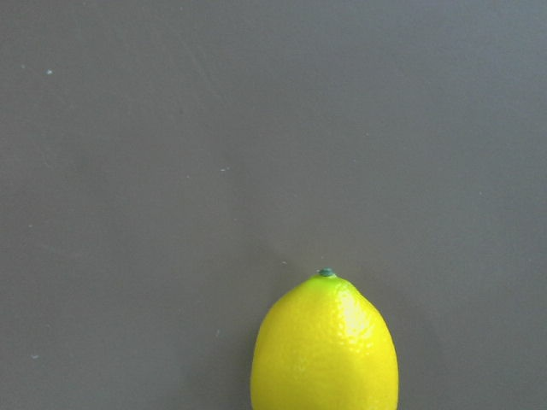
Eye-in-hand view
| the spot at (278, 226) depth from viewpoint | 20.5 cm |
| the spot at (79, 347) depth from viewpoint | 19.3 cm |
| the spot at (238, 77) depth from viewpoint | 19.5 cm |
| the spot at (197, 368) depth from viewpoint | 20.4 cm |
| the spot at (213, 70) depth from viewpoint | 19.3 cm |
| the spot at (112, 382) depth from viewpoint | 19.7 cm |
